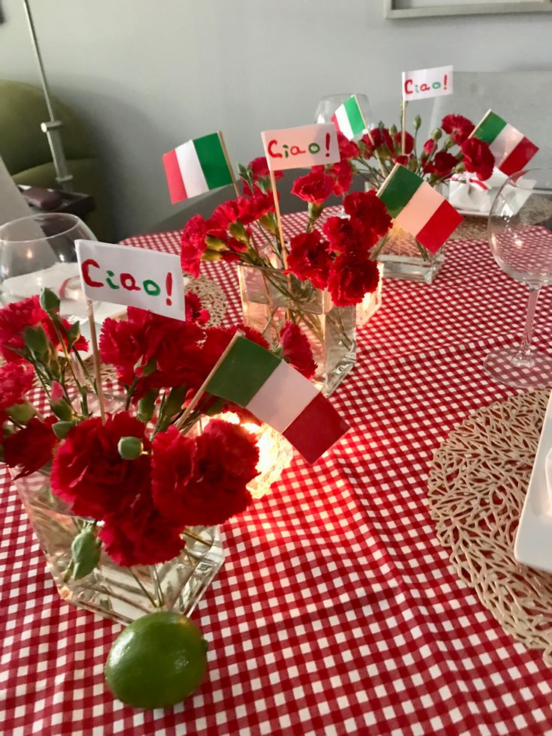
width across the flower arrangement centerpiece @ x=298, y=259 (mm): 179
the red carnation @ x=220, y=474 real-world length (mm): 56
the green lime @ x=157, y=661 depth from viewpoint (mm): 554
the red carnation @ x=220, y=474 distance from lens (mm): 506
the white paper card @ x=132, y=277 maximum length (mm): 65
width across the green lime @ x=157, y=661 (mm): 54
